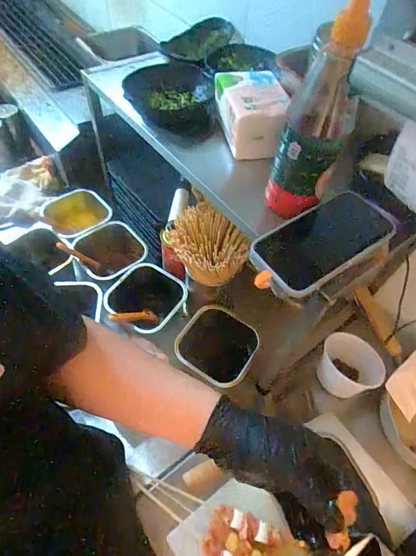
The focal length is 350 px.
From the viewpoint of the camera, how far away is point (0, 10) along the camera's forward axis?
3.257 ft

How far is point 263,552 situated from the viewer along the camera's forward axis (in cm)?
52.0

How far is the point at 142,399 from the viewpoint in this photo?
38.5cm

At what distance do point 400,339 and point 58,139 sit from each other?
2.802 ft

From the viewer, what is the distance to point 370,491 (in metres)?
0.489

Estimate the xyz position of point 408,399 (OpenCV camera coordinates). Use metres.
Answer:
(0.352, 0.212, 0.620)

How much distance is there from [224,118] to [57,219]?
1.780 ft

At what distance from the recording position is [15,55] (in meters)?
0.920

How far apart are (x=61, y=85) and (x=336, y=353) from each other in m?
0.891

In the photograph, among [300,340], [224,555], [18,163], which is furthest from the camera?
[18,163]

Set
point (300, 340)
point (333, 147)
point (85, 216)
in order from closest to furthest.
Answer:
point (333, 147), point (300, 340), point (85, 216)

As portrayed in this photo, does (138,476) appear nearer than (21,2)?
Yes

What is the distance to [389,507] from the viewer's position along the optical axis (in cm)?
56.9

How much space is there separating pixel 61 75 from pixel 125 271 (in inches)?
21.88

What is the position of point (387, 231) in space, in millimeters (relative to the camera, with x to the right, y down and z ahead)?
(233, -60, 452)

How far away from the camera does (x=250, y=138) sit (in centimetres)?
48.7

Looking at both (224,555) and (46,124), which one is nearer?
(224,555)

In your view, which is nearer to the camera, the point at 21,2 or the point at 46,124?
the point at 46,124

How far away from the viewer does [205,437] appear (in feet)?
1.176

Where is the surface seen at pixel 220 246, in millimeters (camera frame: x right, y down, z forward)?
(20, -51, 566)

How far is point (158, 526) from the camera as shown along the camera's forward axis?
0.571m

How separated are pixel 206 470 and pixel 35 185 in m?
0.754

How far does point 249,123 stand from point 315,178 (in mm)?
126
